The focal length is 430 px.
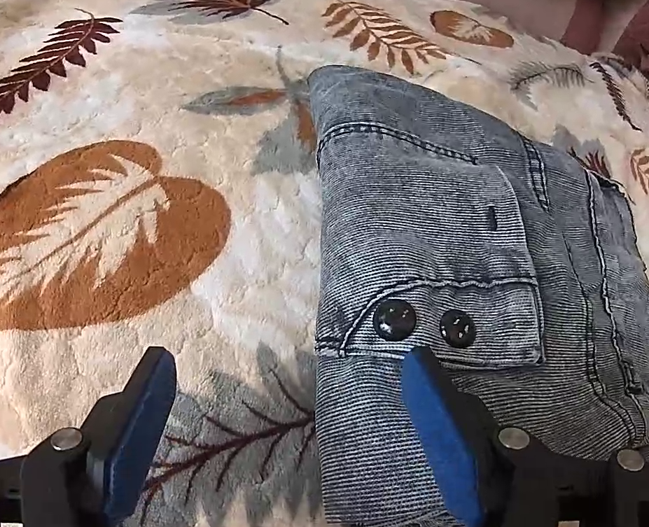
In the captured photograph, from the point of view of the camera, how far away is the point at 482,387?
5.26 inches

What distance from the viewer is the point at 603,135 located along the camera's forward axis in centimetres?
39.0

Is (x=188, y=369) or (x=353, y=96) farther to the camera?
(x=353, y=96)

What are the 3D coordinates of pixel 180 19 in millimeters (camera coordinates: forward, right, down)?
(309, -119, -208)

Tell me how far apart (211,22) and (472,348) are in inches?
12.98

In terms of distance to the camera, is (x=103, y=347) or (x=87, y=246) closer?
(x=103, y=347)

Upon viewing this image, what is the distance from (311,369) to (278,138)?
146 mm

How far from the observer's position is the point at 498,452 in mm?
75

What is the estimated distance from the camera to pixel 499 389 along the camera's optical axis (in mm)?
136

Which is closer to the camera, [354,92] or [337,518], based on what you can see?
[337,518]

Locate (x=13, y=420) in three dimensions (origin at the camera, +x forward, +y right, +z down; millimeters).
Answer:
(120, -112, 60)

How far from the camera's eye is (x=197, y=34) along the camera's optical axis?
0.301 m

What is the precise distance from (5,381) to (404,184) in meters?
0.177

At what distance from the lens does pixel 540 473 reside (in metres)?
0.067

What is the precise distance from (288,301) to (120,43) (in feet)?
0.815

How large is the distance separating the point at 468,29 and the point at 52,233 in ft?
1.697

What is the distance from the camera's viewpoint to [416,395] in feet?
0.347

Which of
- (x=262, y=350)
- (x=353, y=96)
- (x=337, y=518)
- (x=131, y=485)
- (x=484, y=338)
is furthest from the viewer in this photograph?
(x=353, y=96)

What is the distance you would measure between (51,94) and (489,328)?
0.932ft

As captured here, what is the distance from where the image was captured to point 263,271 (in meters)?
0.191

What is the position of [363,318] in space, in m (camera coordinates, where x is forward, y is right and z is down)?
(0.142, 0.013, 0.018)

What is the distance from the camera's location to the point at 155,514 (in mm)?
124

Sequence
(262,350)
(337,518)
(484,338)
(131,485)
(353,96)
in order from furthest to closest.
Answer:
1. (353,96)
2. (262,350)
3. (484,338)
4. (337,518)
5. (131,485)
